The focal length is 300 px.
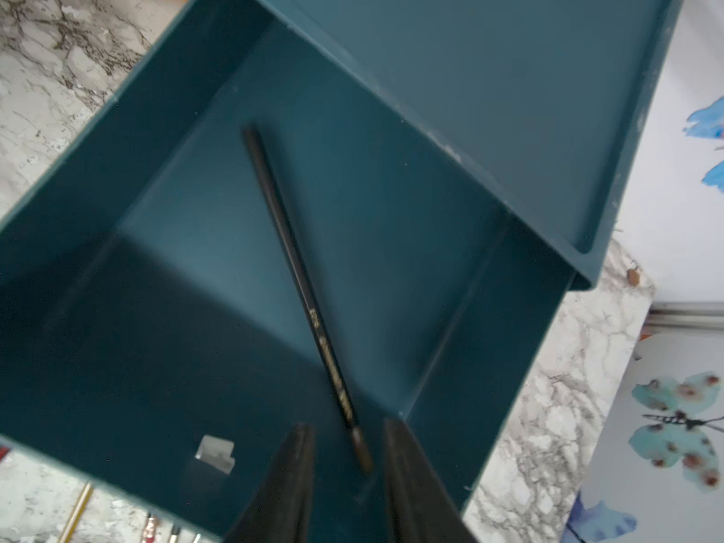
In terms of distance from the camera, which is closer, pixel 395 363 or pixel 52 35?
pixel 395 363

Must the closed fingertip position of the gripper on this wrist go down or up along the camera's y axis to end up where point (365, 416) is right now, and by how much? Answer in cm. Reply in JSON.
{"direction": "down", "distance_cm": 2.5}

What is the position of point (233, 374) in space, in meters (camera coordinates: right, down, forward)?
(-0.064, 0.048, 0.147)

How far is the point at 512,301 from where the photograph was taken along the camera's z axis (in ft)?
0.54

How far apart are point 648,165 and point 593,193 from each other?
0.38 m

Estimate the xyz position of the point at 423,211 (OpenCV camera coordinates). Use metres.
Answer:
(0.036, -0.034, 0.185)

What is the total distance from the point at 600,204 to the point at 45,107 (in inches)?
15.76

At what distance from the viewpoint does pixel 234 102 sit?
0.487 ft

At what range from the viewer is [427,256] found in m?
0.19

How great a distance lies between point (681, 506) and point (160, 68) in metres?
0.64

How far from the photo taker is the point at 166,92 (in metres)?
0.11

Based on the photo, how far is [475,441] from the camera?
0.14 metres

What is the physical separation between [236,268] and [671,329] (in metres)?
0.68

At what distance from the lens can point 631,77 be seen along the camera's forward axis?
0.16 m

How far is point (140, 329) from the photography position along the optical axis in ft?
0.44

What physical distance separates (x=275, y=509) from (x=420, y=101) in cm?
11.9

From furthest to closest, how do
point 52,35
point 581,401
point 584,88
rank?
1. point 581,401
2. point 52,35
3. point 584,88

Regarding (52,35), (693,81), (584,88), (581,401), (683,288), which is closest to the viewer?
(584,88)

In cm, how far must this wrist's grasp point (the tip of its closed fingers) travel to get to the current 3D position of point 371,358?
7.9

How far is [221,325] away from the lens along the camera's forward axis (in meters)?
0.15

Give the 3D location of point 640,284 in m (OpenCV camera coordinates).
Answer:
(0.436, 0.019, 0.511)

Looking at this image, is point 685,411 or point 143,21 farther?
point 685,411

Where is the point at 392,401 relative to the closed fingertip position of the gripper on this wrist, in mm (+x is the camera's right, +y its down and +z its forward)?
(24, 19, 81)

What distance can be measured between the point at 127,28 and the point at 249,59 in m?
0.23

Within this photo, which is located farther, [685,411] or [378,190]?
[685,411]

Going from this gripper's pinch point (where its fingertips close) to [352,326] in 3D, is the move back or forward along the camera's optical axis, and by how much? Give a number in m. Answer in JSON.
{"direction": "forward", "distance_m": 0.075}

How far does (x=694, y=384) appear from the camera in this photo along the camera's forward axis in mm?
468
